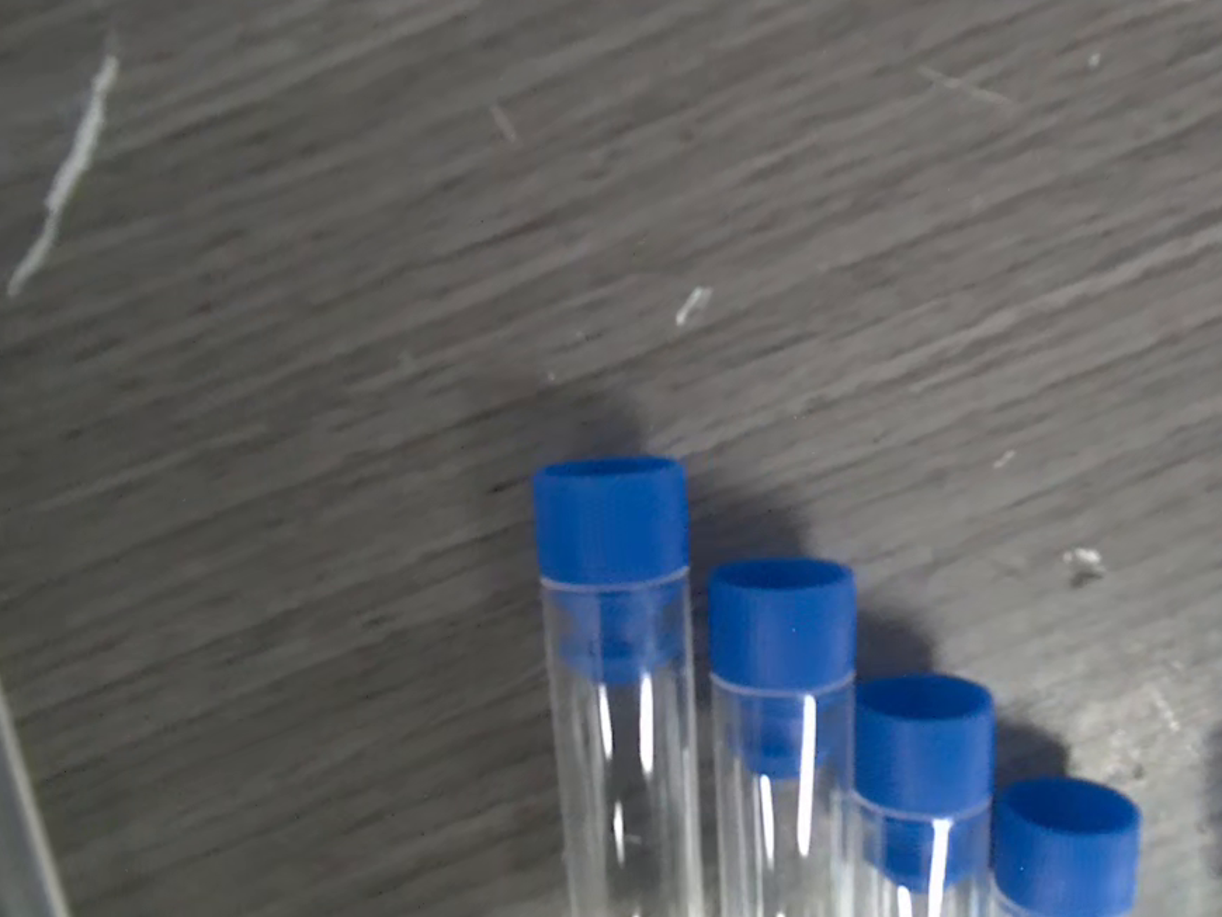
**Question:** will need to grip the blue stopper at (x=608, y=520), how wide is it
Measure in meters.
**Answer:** 0.014m.

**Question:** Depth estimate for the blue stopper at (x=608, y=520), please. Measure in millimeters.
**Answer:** 89mm.

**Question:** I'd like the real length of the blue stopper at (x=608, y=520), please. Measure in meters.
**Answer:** 0.023m.

